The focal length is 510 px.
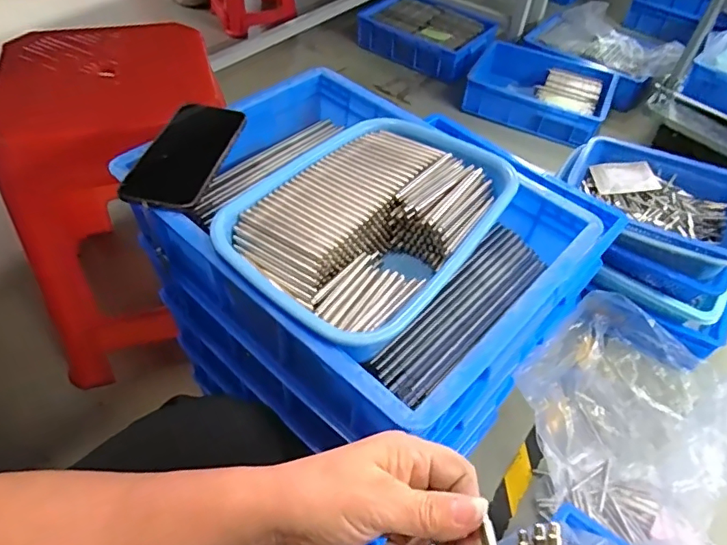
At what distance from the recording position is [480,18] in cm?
177.1

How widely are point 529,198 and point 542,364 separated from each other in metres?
0.446

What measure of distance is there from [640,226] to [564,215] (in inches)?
18.41

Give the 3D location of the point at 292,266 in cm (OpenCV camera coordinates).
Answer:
(-6.3, -0.5, 45.5)

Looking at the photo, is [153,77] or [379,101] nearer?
[379,101]

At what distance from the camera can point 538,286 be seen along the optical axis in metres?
0.449

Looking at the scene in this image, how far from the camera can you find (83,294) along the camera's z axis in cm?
77.6

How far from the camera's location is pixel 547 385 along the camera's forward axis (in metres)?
0.883

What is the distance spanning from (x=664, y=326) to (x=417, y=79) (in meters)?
1.092

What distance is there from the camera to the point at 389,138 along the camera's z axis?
58.6 centimetres

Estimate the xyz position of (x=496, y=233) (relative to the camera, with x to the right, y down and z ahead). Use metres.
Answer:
(0.148, -0.043, 0.563)

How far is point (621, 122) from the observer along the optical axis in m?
1.586

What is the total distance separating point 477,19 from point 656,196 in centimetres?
110.5

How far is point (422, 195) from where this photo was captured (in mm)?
525

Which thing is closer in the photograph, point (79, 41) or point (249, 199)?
point (249, 199)

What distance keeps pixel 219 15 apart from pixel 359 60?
0.606 meters

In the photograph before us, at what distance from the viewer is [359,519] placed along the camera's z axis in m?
0.262

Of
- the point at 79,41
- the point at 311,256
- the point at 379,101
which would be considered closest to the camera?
the point at 311,256

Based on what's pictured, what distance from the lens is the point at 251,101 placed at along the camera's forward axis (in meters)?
0.603

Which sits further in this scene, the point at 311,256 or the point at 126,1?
the point at 126,1

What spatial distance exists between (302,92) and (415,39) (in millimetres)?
1257

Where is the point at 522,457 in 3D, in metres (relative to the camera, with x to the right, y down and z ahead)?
(0.272, 0.317, 0.869)

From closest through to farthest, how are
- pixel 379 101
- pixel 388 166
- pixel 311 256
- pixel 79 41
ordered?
pixel 311 256
pixel 388 166
pixel 379 101
pixel 79 41
